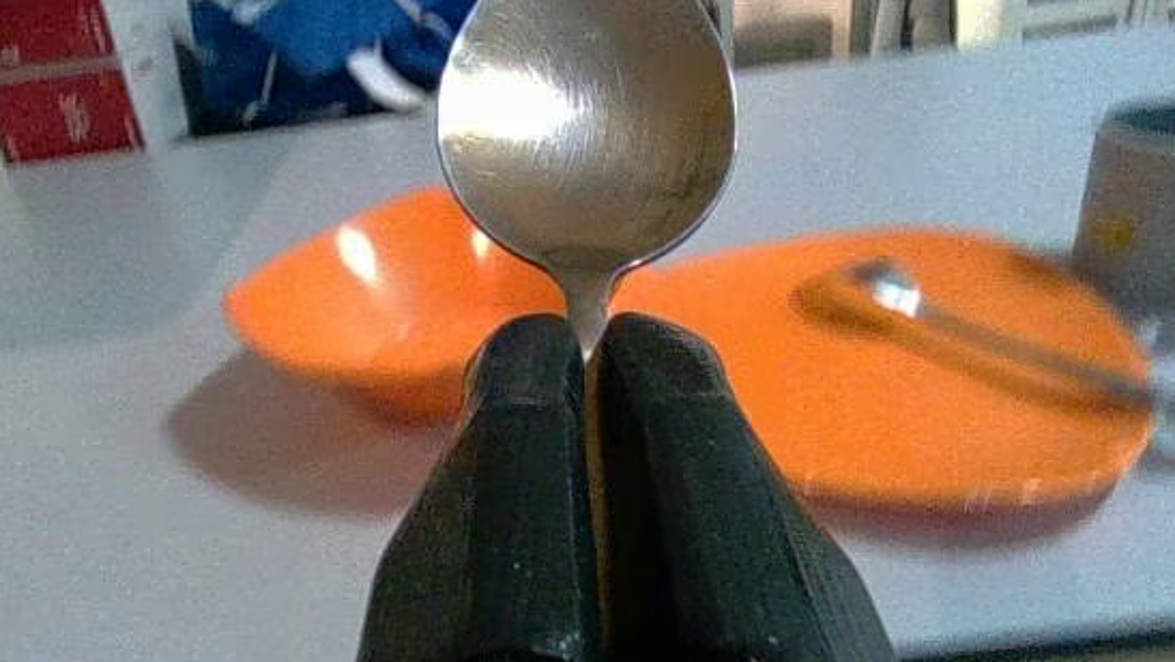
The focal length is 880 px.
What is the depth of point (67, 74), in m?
0.857
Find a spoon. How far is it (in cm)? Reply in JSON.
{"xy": [585, 117], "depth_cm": 13.1}
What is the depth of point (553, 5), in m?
0.137
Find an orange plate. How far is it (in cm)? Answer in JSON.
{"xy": [944, 353], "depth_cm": 38.5}
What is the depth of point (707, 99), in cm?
12.8
